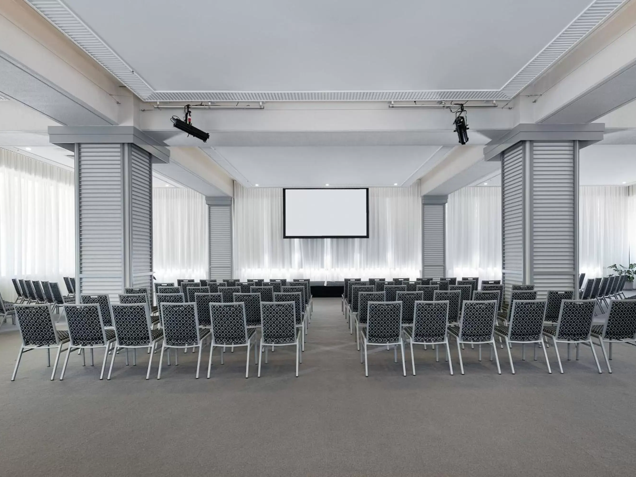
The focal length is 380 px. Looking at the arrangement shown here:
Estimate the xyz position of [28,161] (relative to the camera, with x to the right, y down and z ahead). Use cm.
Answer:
(-805, -214, 1079)

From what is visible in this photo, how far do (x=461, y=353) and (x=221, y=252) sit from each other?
10659 millimetres

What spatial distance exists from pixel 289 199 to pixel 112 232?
8.10 meters

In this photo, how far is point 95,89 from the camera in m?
6.08

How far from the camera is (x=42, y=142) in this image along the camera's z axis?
791 cm

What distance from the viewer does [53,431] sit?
332 cm

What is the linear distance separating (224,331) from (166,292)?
9.89 ft

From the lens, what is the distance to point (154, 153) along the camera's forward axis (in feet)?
25.2

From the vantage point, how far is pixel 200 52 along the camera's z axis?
4874mm

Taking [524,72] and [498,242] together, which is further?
[498,242]

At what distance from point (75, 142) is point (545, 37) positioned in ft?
24.6

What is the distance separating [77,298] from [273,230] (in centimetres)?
921

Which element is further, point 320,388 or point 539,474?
point 320,388

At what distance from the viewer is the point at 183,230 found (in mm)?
15992

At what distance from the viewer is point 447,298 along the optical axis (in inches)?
228

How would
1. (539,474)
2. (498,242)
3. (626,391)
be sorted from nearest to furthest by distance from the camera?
(539,474) < (626,391) < (498,242)

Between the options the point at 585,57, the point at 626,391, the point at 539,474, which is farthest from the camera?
the point at 585,57

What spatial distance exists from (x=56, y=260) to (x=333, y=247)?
9.33m

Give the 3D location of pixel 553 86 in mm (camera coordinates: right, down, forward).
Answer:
(3791, -2445, 5989)

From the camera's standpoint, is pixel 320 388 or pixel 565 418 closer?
pixel 565 418

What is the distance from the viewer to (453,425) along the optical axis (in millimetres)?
3244

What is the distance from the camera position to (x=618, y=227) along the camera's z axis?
50.0ft

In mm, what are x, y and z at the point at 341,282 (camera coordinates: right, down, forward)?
(912, 1687, 14605)
